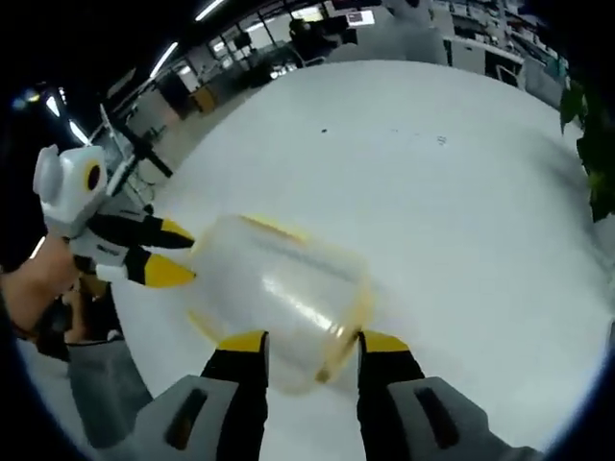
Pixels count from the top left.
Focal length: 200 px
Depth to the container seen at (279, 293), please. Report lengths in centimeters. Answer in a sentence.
The range from the camera to the container seen at (279, 293) is 21.9 centimeters.

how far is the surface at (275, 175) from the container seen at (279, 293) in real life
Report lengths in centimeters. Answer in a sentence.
The actual distance between the container seen at (279, 293) and the surface at (275, 175) is close to 20.0 centimeters.

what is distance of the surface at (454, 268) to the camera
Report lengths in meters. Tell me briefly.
The surface at (454, 268) sits 0.166 meters from the camera.

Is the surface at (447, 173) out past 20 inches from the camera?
No.

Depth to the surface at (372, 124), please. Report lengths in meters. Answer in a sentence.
Relative to the camera, the surface at (372, 124) sits at a depth of 0.320 meters.

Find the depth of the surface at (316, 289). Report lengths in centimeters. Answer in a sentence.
The distance from the camera to the surface at (316, 289) is 20.8 centimeters.

